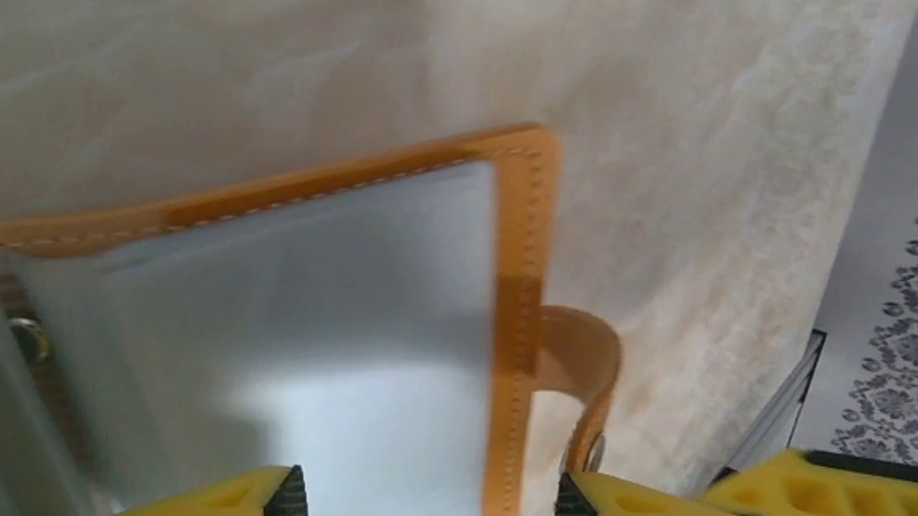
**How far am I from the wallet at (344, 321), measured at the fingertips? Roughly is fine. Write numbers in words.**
thirty-four millimetres

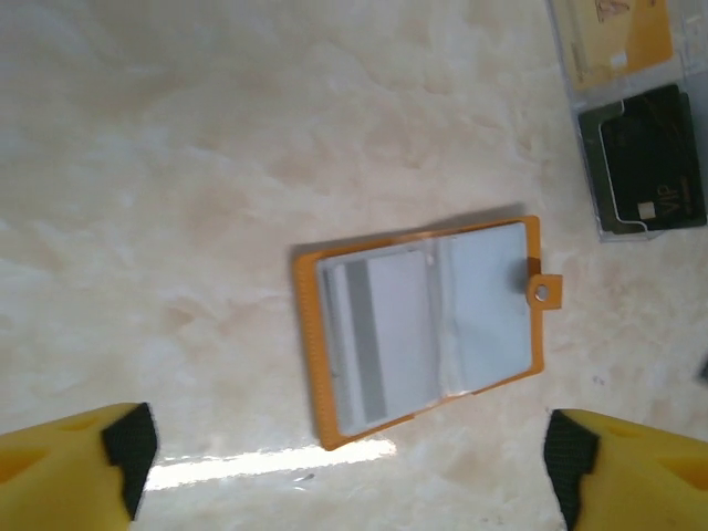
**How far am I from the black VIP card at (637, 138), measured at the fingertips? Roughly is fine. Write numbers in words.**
two hundred eighty-five millimetres

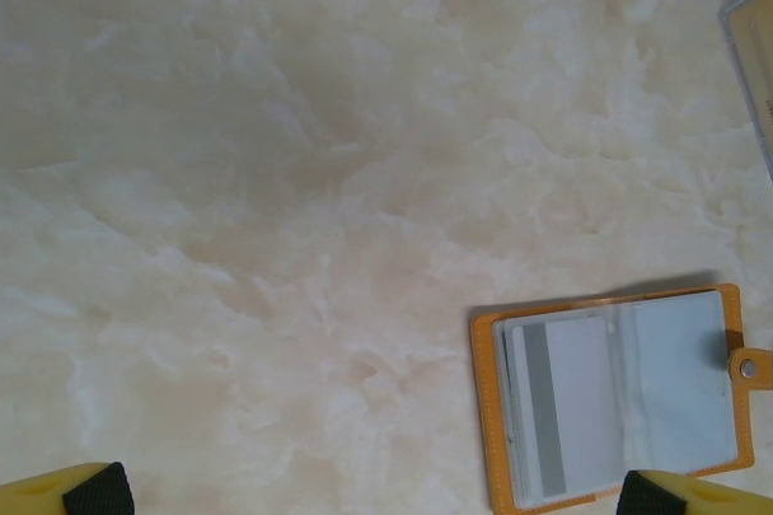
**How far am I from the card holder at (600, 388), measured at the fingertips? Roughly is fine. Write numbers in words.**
two hundred two millimetres

